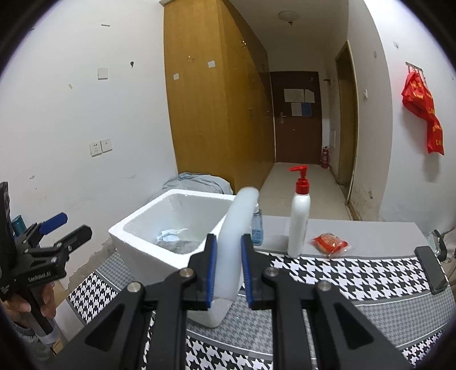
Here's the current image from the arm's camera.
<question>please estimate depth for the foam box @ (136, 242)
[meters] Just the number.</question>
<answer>0.201</answer>
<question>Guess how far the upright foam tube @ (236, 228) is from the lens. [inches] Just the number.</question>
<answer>5.1</answer>
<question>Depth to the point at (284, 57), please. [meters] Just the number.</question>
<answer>2.729</answer>
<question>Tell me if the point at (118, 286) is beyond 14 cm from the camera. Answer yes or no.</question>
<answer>yes</answer>
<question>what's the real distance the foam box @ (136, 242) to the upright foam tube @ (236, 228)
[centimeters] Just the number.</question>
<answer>15.1</answer>
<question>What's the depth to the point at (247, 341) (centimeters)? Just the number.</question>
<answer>19.7</answer>
